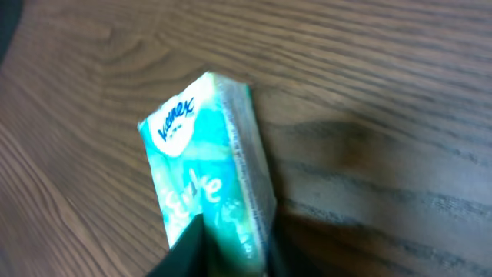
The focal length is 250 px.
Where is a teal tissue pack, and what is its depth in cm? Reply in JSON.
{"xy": [211, 176], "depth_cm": 8.2}
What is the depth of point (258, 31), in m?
0.125
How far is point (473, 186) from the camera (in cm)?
7.8
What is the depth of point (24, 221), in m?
0.190
